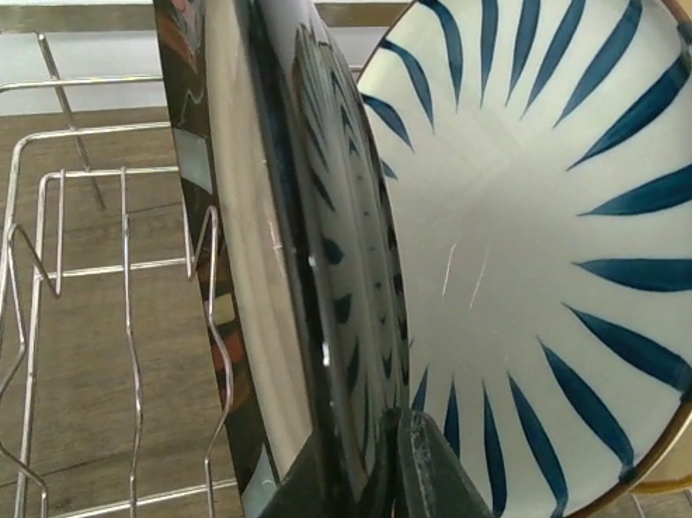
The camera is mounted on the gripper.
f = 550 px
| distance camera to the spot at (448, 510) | 0.061 m |
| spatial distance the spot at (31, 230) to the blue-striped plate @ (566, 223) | 0.279 m |
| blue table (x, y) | blue table not found |
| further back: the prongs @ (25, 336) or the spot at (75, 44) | the spot at (75, 44) |
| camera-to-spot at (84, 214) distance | 0.315 m |
